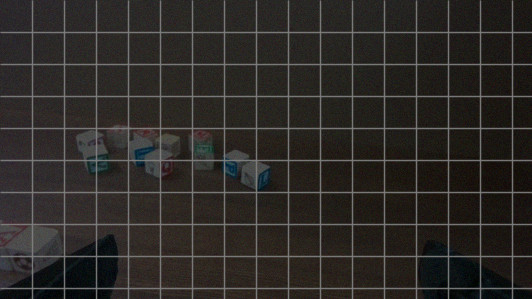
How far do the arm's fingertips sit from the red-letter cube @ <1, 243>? Close to 321 millimetres.
